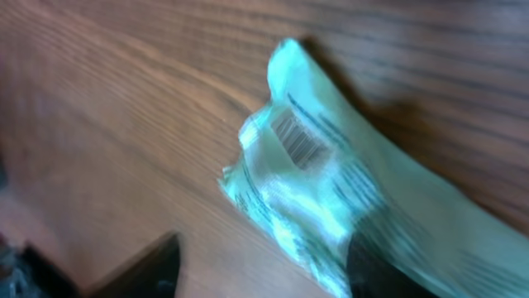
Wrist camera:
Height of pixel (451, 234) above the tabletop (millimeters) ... 18
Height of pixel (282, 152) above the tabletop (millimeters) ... 30
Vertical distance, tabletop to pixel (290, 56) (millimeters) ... 19
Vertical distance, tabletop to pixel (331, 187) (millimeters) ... 33
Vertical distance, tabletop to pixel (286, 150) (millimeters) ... 30
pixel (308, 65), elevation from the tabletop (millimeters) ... 19
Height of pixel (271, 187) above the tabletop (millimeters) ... 34
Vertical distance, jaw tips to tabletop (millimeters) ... 50
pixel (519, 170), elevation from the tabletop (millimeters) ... 0
